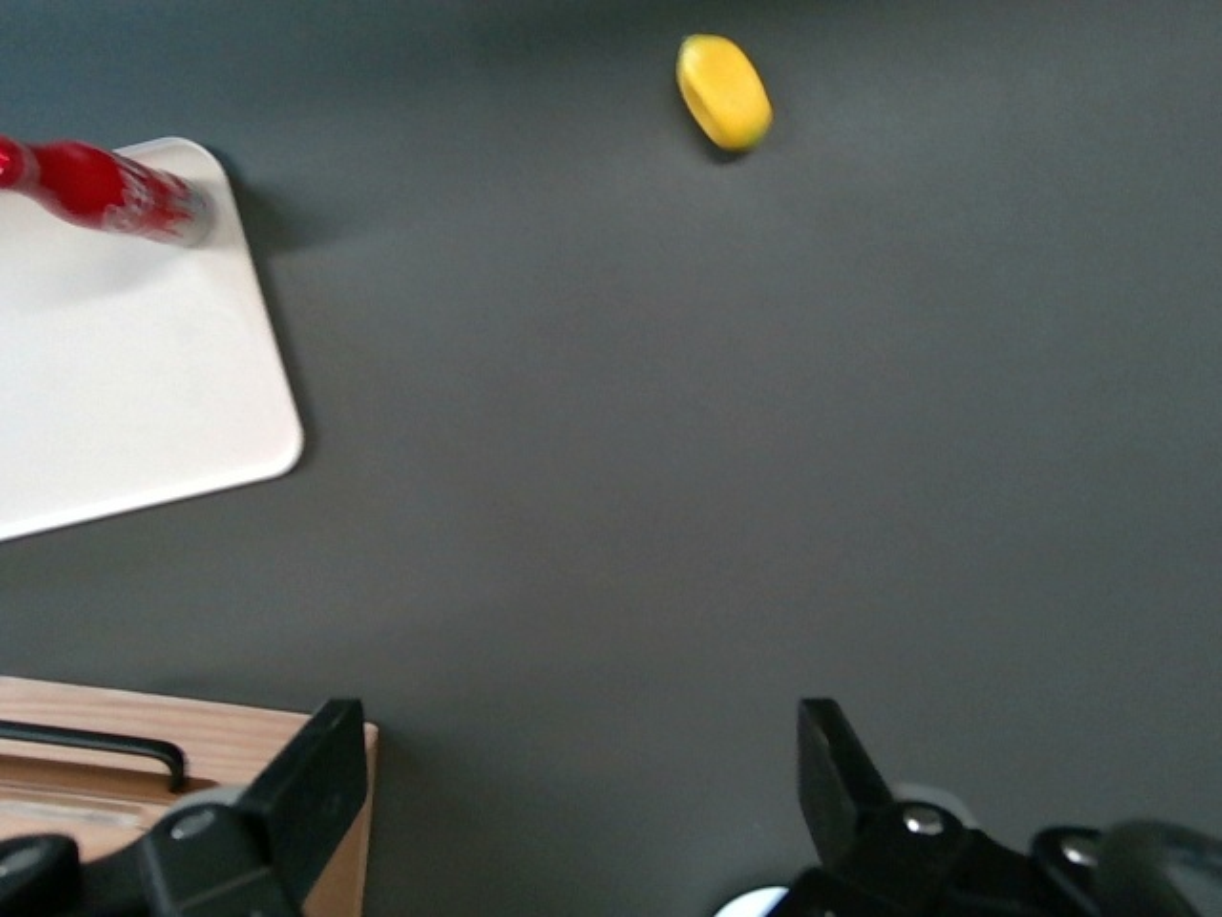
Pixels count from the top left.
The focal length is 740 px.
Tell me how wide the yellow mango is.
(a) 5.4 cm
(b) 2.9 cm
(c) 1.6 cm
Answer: a
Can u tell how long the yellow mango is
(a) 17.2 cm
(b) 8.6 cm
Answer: b
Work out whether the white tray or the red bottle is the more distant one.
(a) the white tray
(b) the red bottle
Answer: a
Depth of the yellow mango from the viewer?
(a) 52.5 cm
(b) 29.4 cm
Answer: a
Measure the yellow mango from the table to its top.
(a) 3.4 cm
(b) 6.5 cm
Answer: a
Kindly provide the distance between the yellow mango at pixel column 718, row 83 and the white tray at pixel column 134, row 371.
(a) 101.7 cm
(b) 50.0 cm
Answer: b
